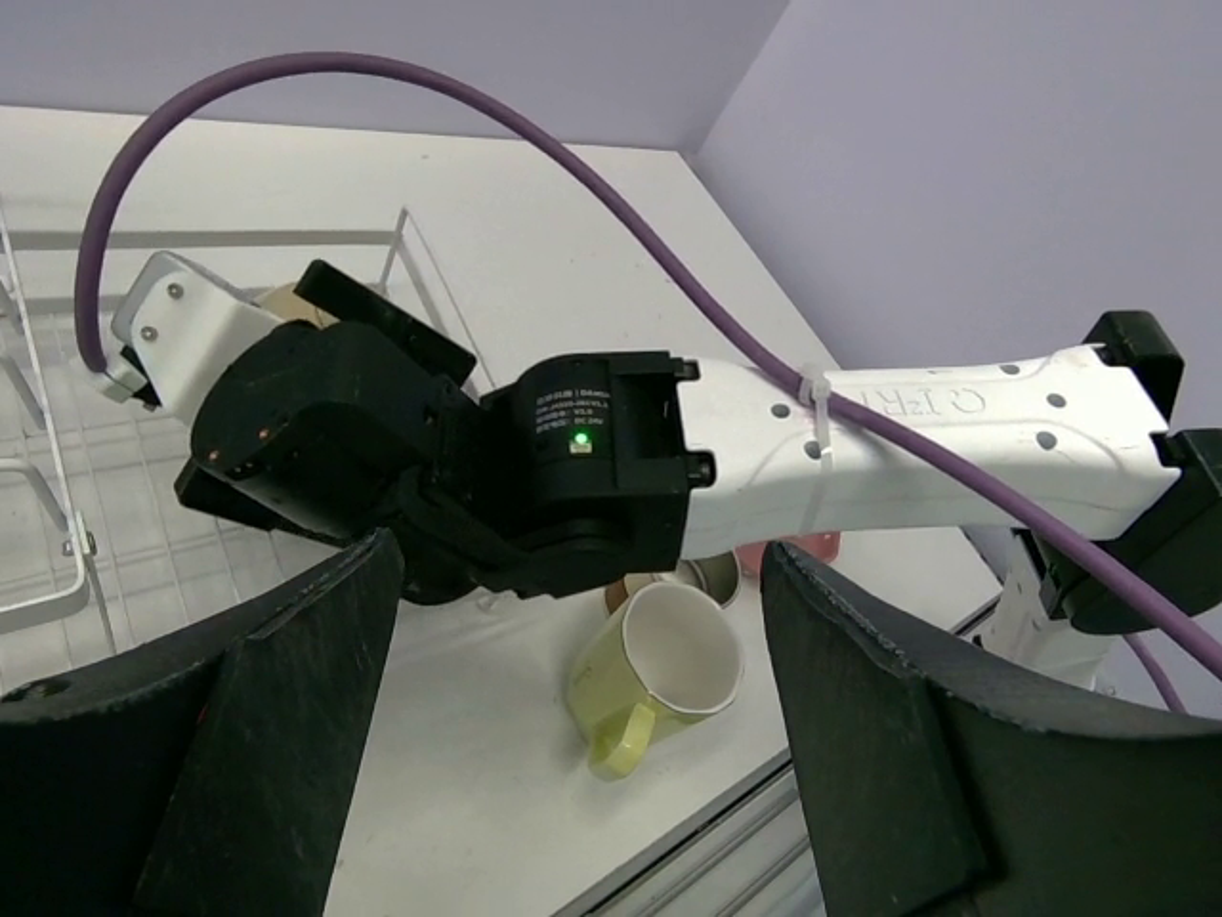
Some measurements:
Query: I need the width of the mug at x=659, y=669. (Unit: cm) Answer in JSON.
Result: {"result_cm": 7.5}
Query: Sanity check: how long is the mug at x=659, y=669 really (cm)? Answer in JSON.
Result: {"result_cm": 11.5}
